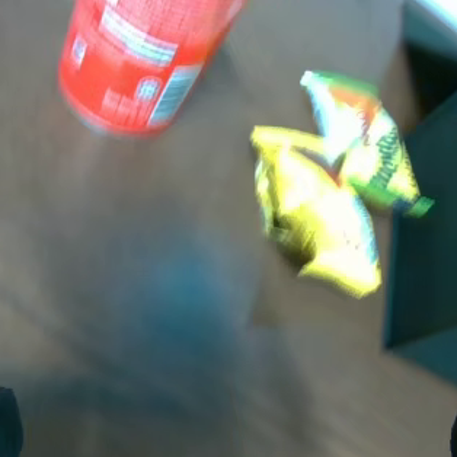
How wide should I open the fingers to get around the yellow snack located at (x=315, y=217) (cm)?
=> 4.9 cm
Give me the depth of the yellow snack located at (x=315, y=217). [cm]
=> 24.5 cm
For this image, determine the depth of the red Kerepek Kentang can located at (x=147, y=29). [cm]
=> 19.0 cm
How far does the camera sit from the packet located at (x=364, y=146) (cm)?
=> 29.1 cm
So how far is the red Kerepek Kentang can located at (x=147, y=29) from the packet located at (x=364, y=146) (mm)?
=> 155 mm
